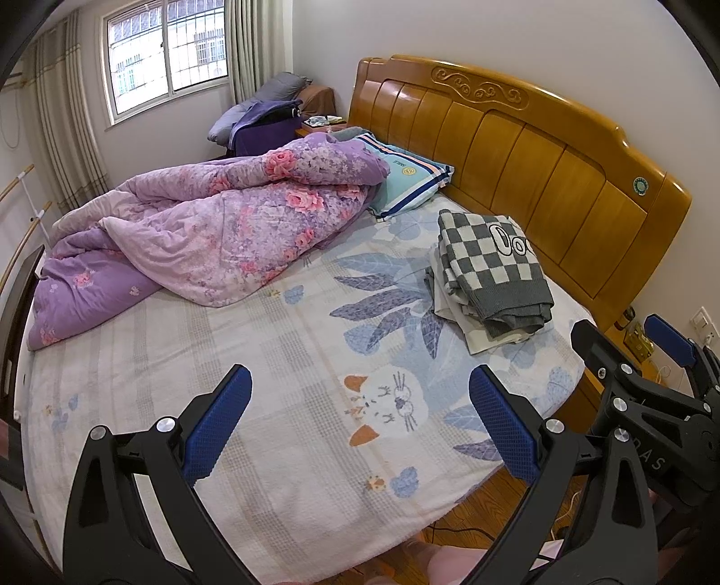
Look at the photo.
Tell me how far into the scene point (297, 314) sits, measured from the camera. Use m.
Looks like 0.696 m.
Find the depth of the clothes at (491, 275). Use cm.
The depth is 63.7 cm.
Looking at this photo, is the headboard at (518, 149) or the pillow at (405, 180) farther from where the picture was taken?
My answer is the pillow.
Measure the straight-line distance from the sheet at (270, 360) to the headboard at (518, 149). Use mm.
Estimated: 1013 mm.
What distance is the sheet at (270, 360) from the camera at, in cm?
About 60.3 cm.
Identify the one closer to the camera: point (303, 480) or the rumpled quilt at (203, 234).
Point (303, 480) is closest.
